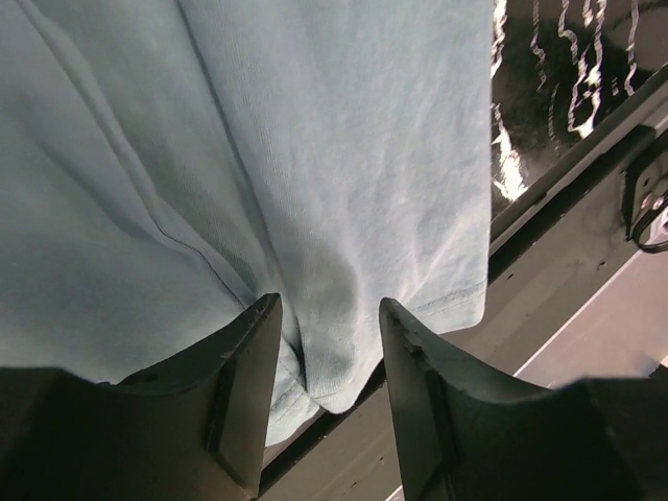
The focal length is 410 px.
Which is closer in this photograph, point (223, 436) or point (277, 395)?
point (223, 436)

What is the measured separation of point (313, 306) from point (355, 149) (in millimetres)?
61

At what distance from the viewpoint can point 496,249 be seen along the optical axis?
24.2 centimetres

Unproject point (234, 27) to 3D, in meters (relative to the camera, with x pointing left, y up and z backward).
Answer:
(0.028, 0.062, -0.110)

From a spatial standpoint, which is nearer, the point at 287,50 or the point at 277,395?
the point at 287,50

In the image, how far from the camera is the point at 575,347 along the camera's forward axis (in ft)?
1.222

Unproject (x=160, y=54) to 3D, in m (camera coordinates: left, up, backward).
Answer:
(0.045, 0.052, -0.104)

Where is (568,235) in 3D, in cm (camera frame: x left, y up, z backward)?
(-15.4, 1.3, -26.7)

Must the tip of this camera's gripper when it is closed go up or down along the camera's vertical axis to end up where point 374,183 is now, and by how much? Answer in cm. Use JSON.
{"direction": "up", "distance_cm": 4.7}

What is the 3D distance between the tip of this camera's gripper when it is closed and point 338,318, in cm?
1.6

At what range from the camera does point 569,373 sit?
399 millimetres

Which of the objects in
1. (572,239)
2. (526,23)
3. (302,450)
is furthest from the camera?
(572,239)

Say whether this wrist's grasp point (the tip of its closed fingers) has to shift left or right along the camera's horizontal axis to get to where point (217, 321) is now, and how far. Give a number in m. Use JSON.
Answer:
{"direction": "left", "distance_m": 0.043}

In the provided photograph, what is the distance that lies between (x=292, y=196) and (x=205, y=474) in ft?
0.293

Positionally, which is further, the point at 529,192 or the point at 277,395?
the point at 529,192

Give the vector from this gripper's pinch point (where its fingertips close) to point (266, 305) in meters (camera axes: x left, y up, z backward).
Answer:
(0.020, 0.003, 0.019)

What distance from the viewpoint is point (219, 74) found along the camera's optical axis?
0.371 ft

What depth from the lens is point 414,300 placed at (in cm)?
19.3

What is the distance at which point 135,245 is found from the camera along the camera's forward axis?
0.408 feet

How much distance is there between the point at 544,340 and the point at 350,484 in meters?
0.186

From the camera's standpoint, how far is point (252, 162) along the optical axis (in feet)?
0.419

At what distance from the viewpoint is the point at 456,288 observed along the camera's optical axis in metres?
0.203

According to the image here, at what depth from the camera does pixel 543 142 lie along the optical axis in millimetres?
208

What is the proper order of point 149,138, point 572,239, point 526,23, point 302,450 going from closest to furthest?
point 149,138 < point 526,23 < point 302,450 < point 572,239

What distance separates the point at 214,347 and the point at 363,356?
100 millimetres

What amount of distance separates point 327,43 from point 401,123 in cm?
4.2

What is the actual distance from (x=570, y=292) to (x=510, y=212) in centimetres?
12.3
